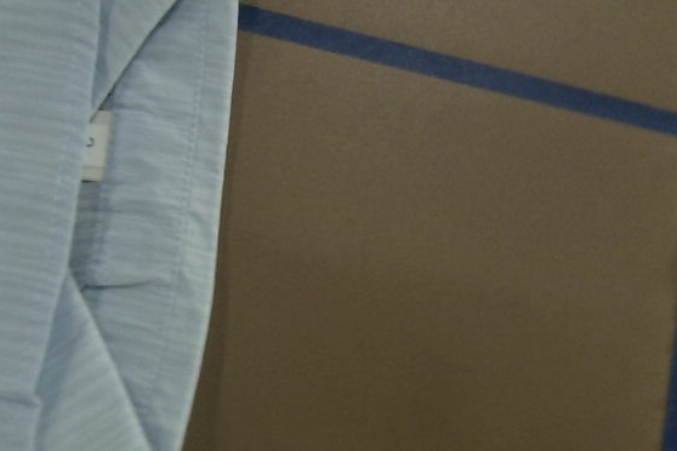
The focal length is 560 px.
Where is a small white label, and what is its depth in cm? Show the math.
Pixel: (95, 147)
Edges: (93, 182), (102, 110)
Size in the image = √((102 - 93)² + (182 - 110)²) = 73 px
Physical size ≈ 2.6 cm
Depth = focal length · physical size / size in the image = 560 · 2.6 / 73 = 19.9 cm
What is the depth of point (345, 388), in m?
0.201
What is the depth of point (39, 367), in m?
0.186
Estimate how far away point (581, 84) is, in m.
0.223
